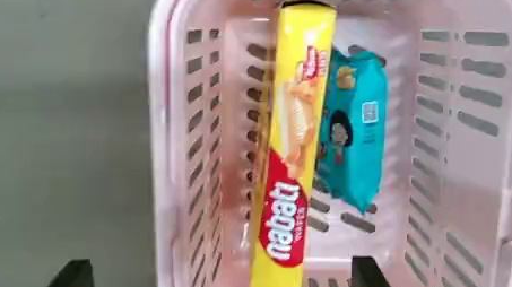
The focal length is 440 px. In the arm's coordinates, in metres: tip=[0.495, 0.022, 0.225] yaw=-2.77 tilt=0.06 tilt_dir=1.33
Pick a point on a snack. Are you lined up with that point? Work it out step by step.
Snack: at (285, 175)
Going straight down, the gripper lands at: (249, 129)
Gap right in the picture ≈ 0.026 m
Gap up in the picture ≈ -0.009 m
Picture right, in the arm's axes = (cos(yaw), sin(yaw)) = (cos(-2.77), sin(-2.77)) = (-0.932, -0.363)
Picture up, in the arm's axes = (-sin(yaw), cos(yaw)) = (0.363, -0.932)
Move = gap right × picture right + gap up × picture up = 0.026 × (-0.932, -0.363) + (-0.009) × (0.363, -0.932) = (-0.027, -0.001) m
New position = tip + move = (0.495, 0.022) + (-0.027, -0.001) = (0.468, 0.021) m
Distance to move = √((-0.027)² + (-0.001)²) = 0.027 m
Lined up (within 0.02 m)? 0.027 ≥ 0.02, so no
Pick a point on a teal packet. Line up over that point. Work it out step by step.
Teal packet: at (350, 155)
Going straight down, the gripper lands at: (249, 129)
Gap right in the picture ≈ 0.076 m
Gap up in the picture ≈ -0.009 m
Picture right, in the arm's axes = (cos(yaw), sin(yaw)) = (cos(-2.77), sin(-2.77)) = (-0.932, -0.363)
Picture up, in the arm's axes = (-sin(yaw), cos(yaw)) = (0.363, -0.932)
Move = gap right × picture right + gap up × picture up = 0.076 × (-0.932, -0.363) + (-0.009) × (0.363, -0.932) = (-0.074, -0.019) m
New position = tip + move = (0.495, 0.022) + (-0.074, -0.019) = (0.421, 0.003) m
Distance to move = √((-0.074)² + (-0.019)²) = 0.076 m
Already lined up (within 0.02 m)? 0.076 ≥ 0.02, so no
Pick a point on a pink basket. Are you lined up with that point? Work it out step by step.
Pink basket: at (463, 17)
Going straight down, the gripper lands at: (249, 129)
Gap right in the picture ≈ 0.135 m
Gap up in the picture ≈ 0.089 m
Picture right, in the arm's axes = (cos(yaw), sin(yaw)) = (cos(-2.77), sin(-2.77)) = (-0.932, -0.363)
Picture up, in the arm's axes = (-sin(yaw), cos(yaw)) = (0.363, -0.932)
Move = gap right × picture right + gap up × picture up = 0.135 × (-0.932, -0.363) + 0.089 × (0.363, -0.932) = (-0.094, -0.132) m
New position = tip + move = (0.495, 0.022) + (-0.094, -0.132) = (0.401, -0.110) m
Distance to move = √((-0.094)² + (-0.132)²) = 0.162 m
Lined up (within 0.02 m)? 0.162 ≥ 0.02, so no
